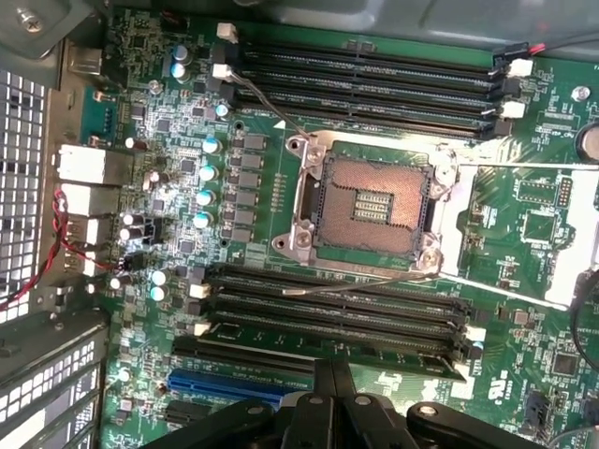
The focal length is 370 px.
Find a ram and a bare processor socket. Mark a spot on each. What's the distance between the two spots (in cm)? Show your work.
Ram: at (374, 348), depth ≈ 20.6 cm
Bare processor socket: at (370, 206), depth ≈ 20.5 cm
Offset across the image ≈ 8.0 cm
Depth offset = 20.6 - 20.5 = 0.1 cm
Total distance = √(offset across the image² + depth offset²) = √(8.0² + 0.1²) = 8.0 cm
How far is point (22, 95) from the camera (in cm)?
16.1
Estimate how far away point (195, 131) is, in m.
0.209
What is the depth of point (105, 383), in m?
0.224
